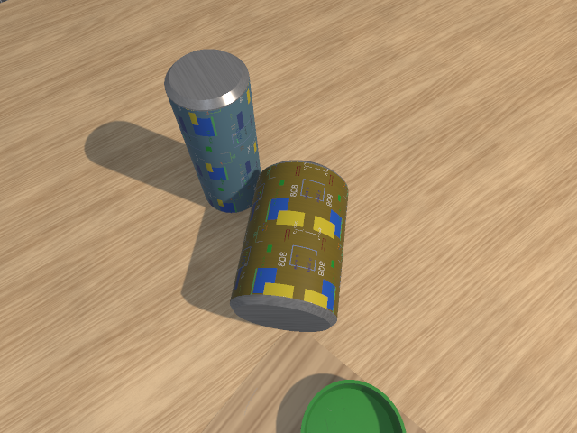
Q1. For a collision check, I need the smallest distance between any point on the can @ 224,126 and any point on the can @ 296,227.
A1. 0.4 cm

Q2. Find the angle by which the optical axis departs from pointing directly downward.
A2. 28 degrees

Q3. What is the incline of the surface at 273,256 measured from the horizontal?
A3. 15 degrees

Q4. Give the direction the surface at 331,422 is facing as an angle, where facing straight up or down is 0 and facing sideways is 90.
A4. 0 degrees

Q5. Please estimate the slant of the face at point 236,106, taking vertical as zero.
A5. 0 degrees

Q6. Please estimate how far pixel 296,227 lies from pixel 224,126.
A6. 8.0 cm

